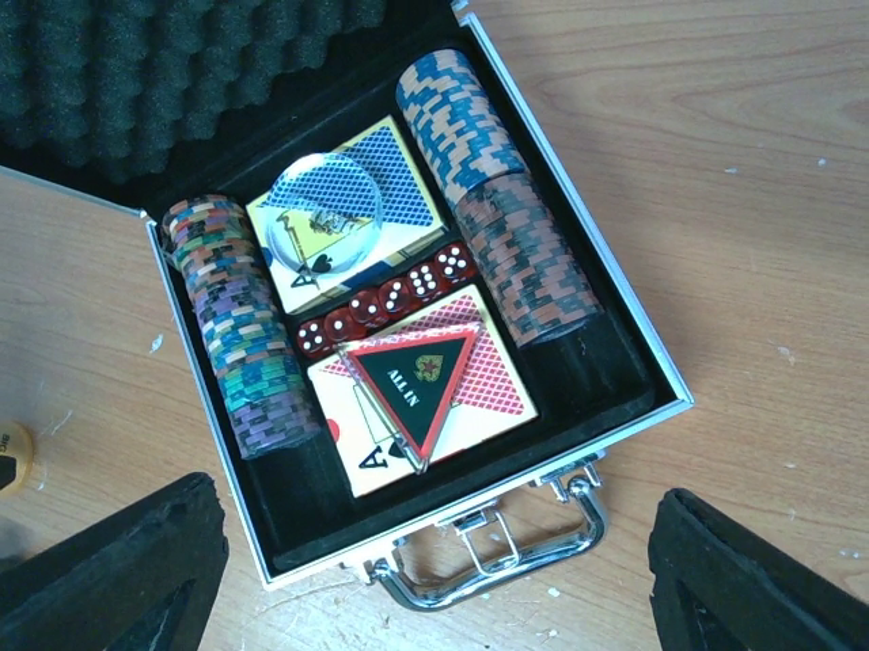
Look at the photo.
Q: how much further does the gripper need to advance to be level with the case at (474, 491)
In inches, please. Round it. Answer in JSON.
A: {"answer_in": 4}
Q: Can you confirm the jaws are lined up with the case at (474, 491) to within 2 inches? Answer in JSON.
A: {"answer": false}
